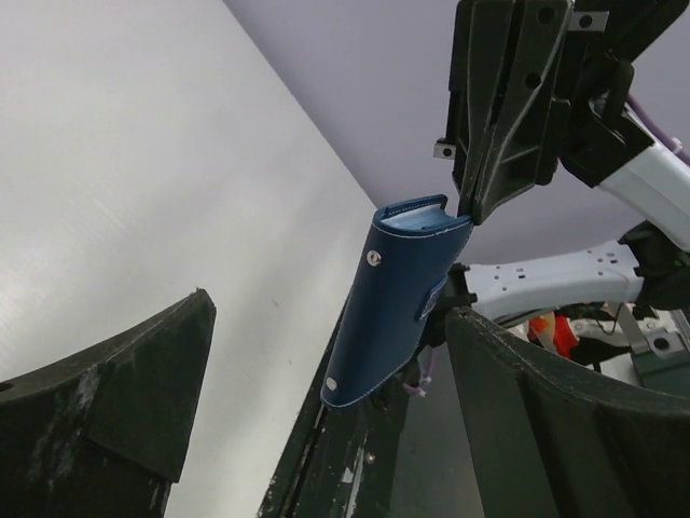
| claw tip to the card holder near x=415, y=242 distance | 0.056 metres. |
